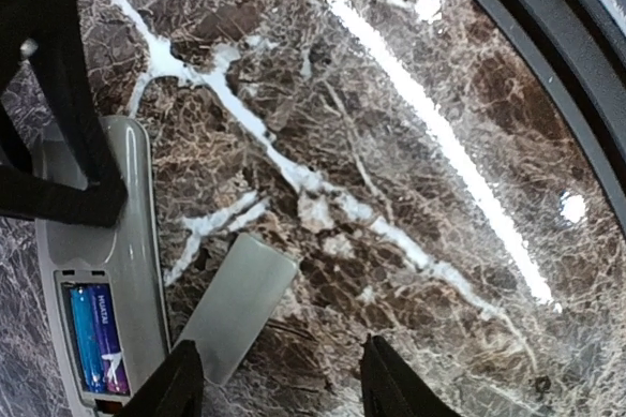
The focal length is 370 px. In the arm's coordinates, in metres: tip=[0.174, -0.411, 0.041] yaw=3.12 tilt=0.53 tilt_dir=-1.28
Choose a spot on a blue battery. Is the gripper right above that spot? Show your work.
Blue battery: pixel (82, 303)
Where the gripper would land: (297, 320)
Offset right in the picture ~ -0.075 m
Offset up in the picture ~ 0.005 m
Picture right, in the arm's axes = (cos(yaw), sin(yaw)) = (cos(3.12), sin(3.12)) = (-1.000, 0.022)
Picture up, in the arm's axes = (-sin(yaw), cos(yaw)) = (-0.022, -1.000)
Move = offset right * picture right + offset up * picture up = -0.075 * (-1.000, 0.022) + 0.005 * (-0.022, -1.000) = (0.075, -0.007) m
Target = tip + move = (0.174, -0.411) + (0.075, -0.007) = (0.249, -0.418) m
Distance to move = sqrt(0.075**2 + (-0.007)**2) = 0.075 m
Lined up (within 0.02 m)? 0.075 >= 0.02, so no
